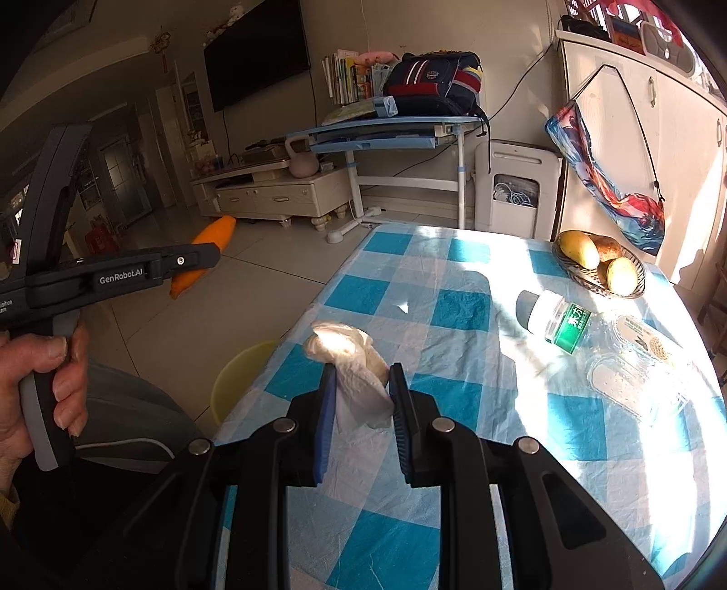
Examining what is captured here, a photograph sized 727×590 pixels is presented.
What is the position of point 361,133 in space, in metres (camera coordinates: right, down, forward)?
(-0.008, -0.686, 0.969)

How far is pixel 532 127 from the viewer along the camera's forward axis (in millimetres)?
887

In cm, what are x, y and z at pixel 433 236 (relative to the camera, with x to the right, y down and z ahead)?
(9.7, -9.5, 37.3)

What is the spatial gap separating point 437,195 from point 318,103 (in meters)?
0.935

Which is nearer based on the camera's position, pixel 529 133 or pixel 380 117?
pixel 380 117

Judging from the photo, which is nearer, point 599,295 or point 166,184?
point 599,295

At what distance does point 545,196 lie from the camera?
0.866 m

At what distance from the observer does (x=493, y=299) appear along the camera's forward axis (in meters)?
0.262

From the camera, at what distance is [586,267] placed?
266 millimetres

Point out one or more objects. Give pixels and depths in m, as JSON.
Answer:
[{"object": "plastic bottle", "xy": [557, 320], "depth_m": 0.170}, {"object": "yellow bin", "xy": [241, 377], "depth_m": 0.495}, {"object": "crumpled tissue", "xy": [350, 363], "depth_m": 0.120}]

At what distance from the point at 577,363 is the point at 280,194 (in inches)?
63.54

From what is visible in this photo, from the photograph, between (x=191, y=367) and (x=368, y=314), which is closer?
(x=368, y=314)

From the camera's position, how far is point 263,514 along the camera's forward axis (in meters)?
0.043

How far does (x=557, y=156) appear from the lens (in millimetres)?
747

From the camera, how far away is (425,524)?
121mm

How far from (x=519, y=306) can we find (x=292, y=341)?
0.224 meters

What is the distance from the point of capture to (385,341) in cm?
24.1

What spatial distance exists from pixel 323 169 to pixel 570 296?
1454 millimetres
